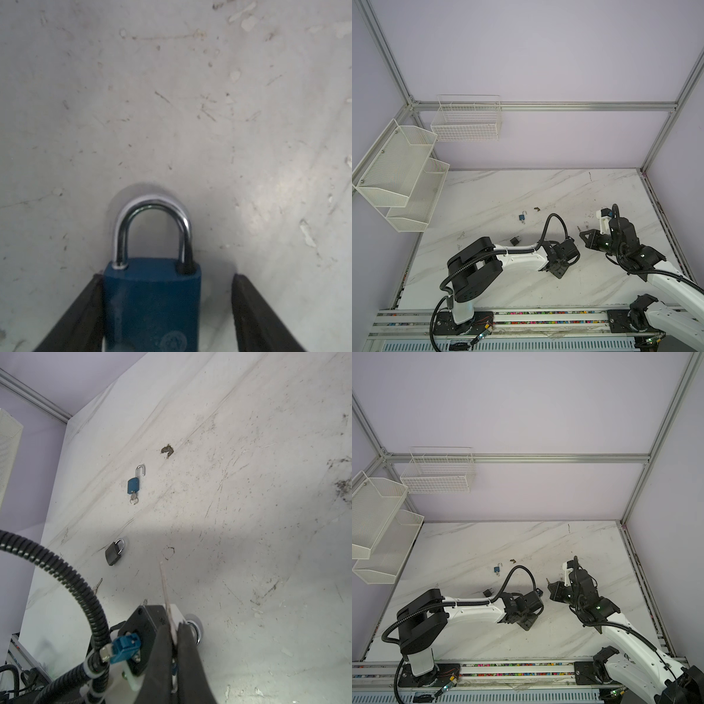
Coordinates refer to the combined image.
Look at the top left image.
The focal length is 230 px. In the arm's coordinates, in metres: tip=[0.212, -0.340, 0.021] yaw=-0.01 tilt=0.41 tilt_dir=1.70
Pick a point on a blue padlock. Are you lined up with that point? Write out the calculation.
Blue padlock: at (153, 310)
Going straight down, the gripper lands at: (171, 291)
Gap right in the picture ≈ -0.006 m
Gap up in the picture ≈ 0.000 m
Picture right, in the arm's axes = (cos(yaw), sin(yaw)) = (cos(-0.01), sin(-0.01)) = (1.000, -0.010)
Picture up, in the arm's axes = (-sin(yaw), cos(yaw)) = (0.010, 1.000)
Move = gap right × picture right + gap up × picture up = -0.006 × (1.000, -0.010) + 0.000 × (0.010, 1.000) = (-0.006, 0.000) m
New position = tip + move = (0.212, -0.340) + (-0.006, 0.000) = (0.206, -0.340) m
Length of the move = √((-0.006)² + 0.000²) = 0.006 m
Lined up (within 0.02 m)? 0.006 < 0.02, so yes
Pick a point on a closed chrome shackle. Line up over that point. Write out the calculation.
Closed chrome shackle: at (153, 205)
Going straight down, the gripper lands at: (171, 291)
Gap right in the picture ≈ -0.007 m
Gap up in the picture ≈ 0.033 m
Picture right, in the arm's axes = (cos(yaw), sin(yaw)) = (cos(-0.01), sin(-0.01)) = (1.000, -0.010)
Picture up, in the arm's axes = (-sin(yaw), cos(yaw)) = (0.010, 1.000)
Move = gap right × picture right + gap up × picture up = -0.007 × (1.000, -0.010) + 0.033 × (0.010, 1.000) = (-0.007, 0.033) m
New position = tip + move = (0.212, -0.340) + (-0.007, 0.033) = (0.205, -0.307) m
Length of the move = √((-0.007)² + 0.033²) = 0.034 m
Lined up before moving (within 0.02 m)? 0.034 ≥ 0.02, so no
